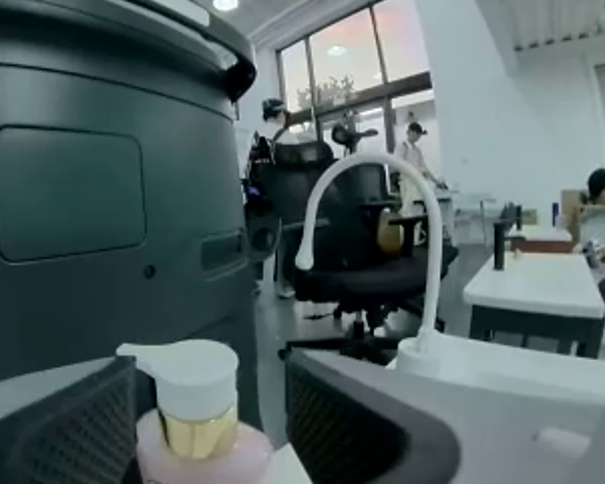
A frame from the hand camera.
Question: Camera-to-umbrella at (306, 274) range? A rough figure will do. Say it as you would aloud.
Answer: Can't see any umbrella

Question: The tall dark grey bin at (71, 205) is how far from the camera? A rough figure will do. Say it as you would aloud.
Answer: Twenty-three centimetres

